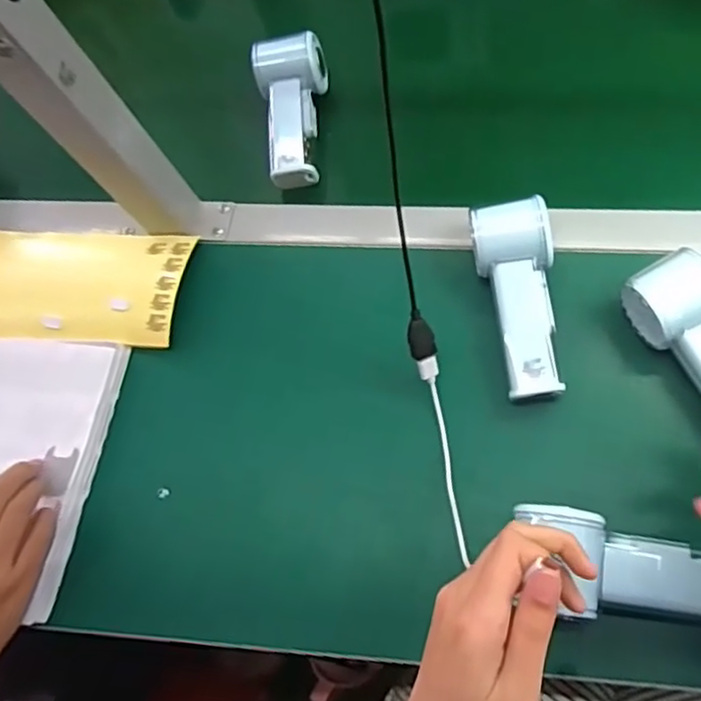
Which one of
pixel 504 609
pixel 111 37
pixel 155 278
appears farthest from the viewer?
pixel 111 37

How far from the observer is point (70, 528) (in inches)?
19.88

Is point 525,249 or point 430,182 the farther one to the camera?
point 430,182

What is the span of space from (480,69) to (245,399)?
20.28 inches

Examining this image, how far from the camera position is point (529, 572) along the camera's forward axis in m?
0.295

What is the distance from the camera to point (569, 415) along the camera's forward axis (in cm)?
46.3

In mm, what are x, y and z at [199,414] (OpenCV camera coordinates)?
(-118, 49, 549)

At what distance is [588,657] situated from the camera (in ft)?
1.299

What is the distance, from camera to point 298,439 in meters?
0.559

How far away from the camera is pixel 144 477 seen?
53.3 cm

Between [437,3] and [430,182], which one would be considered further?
[430,182]

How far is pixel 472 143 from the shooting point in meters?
0.826

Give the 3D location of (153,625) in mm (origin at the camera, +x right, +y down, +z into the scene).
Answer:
(-138, 197, 518)

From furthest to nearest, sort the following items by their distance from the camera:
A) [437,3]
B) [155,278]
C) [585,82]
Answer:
1. [585,82]
2. [437,3]
3. [155,278]

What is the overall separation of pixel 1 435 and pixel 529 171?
69.0 cm

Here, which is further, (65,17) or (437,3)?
(65,17)

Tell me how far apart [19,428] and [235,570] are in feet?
0.640

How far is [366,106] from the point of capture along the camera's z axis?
0.796 meters

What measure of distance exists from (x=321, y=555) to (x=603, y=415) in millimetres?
250

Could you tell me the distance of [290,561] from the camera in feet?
1.767

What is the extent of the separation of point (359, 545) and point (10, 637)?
0.759 feet

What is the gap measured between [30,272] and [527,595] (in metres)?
0.626

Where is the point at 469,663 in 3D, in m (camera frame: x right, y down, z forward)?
(0.055, 0.136, 0.292)
